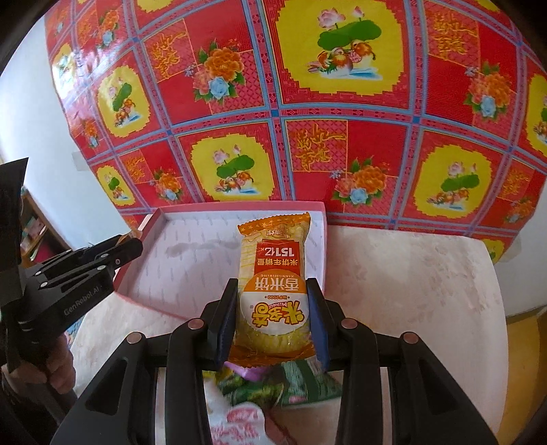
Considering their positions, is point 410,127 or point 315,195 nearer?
point 410,127

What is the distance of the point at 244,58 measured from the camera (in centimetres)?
15.4

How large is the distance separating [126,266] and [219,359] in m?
0.281

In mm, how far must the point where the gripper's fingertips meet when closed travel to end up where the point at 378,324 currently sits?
134

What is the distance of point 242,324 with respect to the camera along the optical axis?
0.096 metres

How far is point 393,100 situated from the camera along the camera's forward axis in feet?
0.489

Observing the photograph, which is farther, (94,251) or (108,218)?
(108,218)

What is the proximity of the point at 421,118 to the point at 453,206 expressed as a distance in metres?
0.135

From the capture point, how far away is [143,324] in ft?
0.709

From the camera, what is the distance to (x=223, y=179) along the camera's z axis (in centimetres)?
28.1

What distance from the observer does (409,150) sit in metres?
0.181

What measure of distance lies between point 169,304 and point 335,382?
21.3cm

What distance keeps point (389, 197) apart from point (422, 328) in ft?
0.532

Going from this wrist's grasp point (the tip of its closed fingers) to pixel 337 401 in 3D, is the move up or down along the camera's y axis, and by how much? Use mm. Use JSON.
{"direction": "down", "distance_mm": 120}

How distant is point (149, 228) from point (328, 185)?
11.34 inches

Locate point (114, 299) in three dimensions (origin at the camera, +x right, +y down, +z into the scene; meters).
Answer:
(-0.250, 0.109, 0.245)

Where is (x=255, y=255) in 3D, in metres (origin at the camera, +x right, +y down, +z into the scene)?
(-0.011, 0.015, 0.119)

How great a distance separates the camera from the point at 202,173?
28.0 cm

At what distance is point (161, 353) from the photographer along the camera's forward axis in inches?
2.40

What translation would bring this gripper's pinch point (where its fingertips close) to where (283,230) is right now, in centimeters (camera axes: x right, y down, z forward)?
(0.4, -3.6, 0.3)

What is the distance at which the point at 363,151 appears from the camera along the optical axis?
20.3 cm

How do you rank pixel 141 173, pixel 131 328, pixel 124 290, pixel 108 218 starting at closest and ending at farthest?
pixel 131 328
pixel 124 290
pixel 141 173
pixel 108 218

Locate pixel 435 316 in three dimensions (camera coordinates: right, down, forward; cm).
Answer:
(17.7, 9.5, 16.5)

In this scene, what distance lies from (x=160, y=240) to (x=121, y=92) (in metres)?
0.248

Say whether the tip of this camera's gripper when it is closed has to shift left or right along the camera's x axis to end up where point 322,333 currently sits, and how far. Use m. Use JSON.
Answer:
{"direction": "right", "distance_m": 0.018}

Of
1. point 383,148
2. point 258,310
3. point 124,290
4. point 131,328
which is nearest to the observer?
point 258,310
